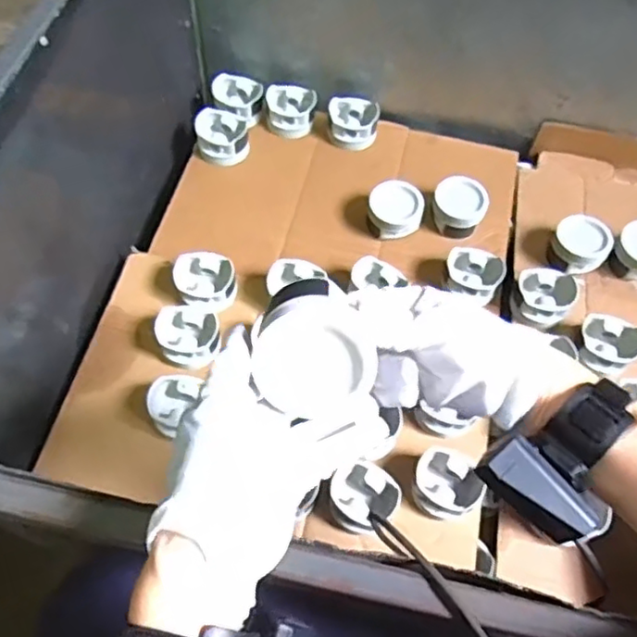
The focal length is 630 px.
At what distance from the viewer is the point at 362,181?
0.954 m

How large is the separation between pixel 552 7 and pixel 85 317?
72.6 cm

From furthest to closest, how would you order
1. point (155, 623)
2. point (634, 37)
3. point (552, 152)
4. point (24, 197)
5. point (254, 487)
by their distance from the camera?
point (552, 152) > point (634, 37) > point (24, 197) > point (254, 487) > point (155, 623)

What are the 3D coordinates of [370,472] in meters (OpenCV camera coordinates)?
(0.059, 0.173, 0.707)

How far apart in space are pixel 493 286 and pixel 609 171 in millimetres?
308

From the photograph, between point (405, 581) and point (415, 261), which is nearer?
point (405, 581)

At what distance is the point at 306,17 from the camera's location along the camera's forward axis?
0.873 m

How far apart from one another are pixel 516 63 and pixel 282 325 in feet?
2.300

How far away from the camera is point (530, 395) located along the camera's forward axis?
1.289 ft

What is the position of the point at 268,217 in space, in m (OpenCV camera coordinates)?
(-0.072, -0.146, 0.911)

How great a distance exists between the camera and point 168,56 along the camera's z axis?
87.8cm

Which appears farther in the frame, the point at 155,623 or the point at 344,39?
the point at 344,39

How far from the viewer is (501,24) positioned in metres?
0.855

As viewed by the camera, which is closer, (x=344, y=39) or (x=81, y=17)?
(x=81, y=17)

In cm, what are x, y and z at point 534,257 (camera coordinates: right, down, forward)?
(30.6, -8.6, 89.4)

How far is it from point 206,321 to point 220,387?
1.457ft

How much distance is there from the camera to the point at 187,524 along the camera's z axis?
30.7cm

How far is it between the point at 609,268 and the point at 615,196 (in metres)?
0.142

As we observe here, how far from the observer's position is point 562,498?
1.229 ft

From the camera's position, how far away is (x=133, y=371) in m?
0.795

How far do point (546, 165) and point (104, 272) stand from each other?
26.53 inches

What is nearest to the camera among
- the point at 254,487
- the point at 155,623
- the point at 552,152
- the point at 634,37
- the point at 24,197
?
the point at 155,623

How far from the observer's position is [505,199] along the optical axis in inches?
36.94
